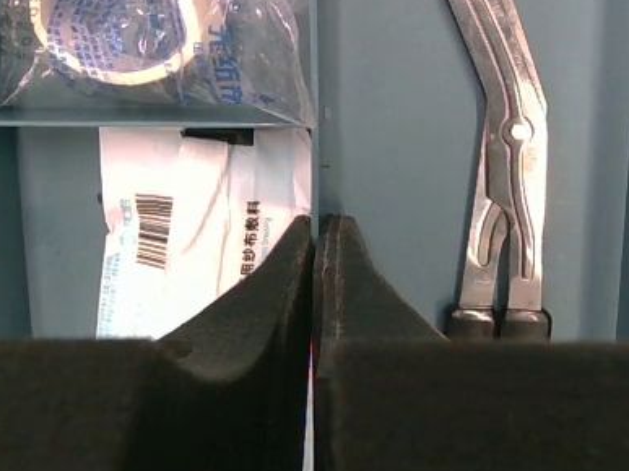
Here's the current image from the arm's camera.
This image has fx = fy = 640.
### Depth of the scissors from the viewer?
6 inches

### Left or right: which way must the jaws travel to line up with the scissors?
Right

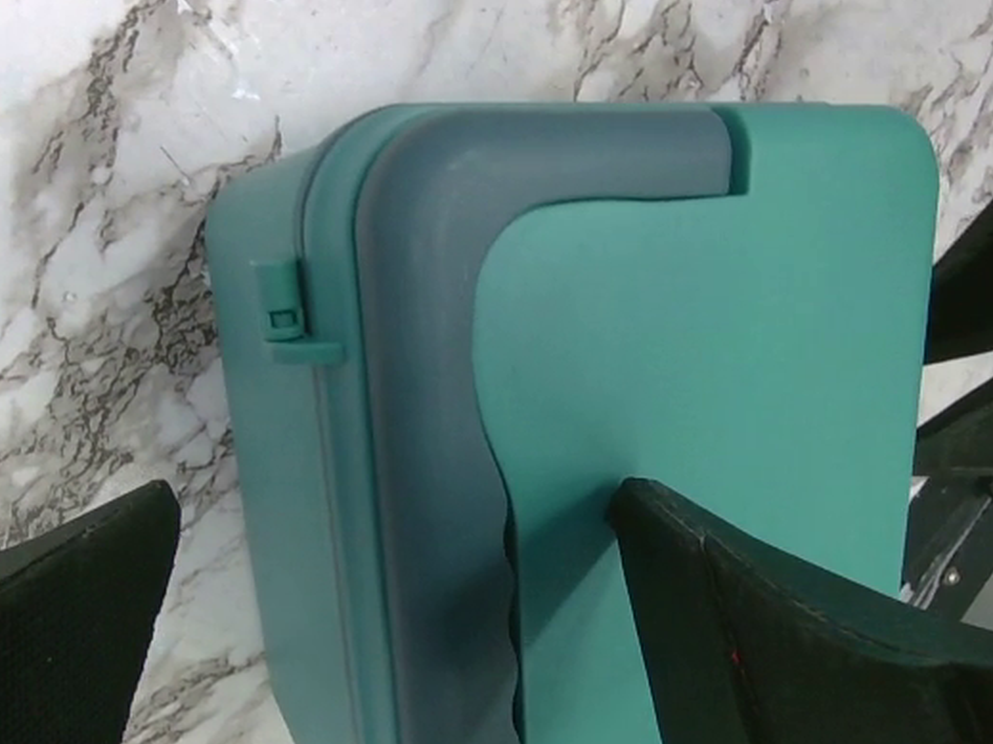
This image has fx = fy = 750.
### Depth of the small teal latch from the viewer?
5 inches

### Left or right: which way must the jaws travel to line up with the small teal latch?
Left

